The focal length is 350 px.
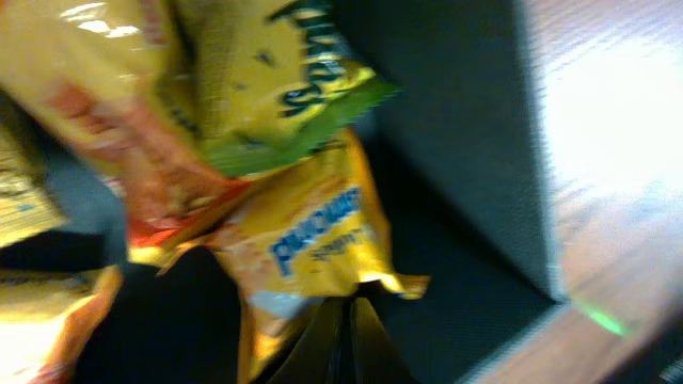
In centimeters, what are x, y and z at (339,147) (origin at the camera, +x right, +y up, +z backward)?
(-0.1, 1.2, -9.4)

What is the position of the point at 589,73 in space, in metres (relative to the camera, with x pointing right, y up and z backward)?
(0.126, 0.062, -0.177)

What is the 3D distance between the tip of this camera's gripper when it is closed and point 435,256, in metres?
0.039

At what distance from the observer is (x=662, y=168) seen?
23.1cm

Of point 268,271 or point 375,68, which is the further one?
point 375,68

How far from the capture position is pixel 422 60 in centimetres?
8.3

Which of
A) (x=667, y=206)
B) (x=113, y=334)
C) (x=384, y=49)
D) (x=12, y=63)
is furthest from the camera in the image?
(x=667, y=206)

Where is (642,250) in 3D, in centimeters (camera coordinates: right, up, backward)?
(22.4, -4.3, -25.7)

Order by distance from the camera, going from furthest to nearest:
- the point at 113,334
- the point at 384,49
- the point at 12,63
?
the point at 113,334
the point at 384,49
the point at 12,63

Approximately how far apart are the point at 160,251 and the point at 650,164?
0.285 m

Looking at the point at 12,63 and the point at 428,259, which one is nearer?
the point at 12,63

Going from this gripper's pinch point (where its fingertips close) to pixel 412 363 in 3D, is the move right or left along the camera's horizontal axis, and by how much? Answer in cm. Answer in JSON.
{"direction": "right", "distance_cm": 1.9}

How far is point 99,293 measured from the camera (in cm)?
10.3

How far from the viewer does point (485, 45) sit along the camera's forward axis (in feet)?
0.206

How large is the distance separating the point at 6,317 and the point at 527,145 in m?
0.133

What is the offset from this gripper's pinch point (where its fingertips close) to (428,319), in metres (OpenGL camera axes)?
(0.025, -0.002, -0.003)

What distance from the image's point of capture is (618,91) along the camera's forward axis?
0.190 metres

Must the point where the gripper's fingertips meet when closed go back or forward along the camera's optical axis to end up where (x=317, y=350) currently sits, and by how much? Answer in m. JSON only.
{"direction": "back", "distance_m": 0.031}

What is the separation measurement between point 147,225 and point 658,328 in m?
0.422

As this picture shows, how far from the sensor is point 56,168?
3.94 inches

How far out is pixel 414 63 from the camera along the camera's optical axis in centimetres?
8.7

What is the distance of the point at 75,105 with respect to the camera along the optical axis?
71mm

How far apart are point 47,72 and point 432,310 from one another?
0.350ft

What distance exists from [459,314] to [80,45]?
107mm

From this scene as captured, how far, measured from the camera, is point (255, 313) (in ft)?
0.280

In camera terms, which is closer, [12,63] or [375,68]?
[12,63]

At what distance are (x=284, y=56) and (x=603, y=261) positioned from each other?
26.6 centimetres
